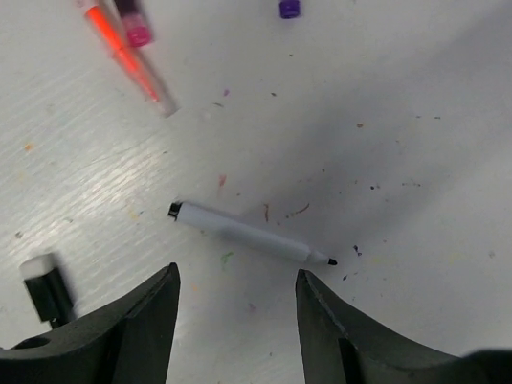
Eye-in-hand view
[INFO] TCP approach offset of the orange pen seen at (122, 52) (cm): 9
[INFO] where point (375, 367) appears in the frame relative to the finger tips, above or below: below
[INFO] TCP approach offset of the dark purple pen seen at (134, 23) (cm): 9
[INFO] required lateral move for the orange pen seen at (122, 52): left
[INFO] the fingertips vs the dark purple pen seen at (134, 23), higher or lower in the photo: lower
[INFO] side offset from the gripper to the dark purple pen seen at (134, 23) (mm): left by 48
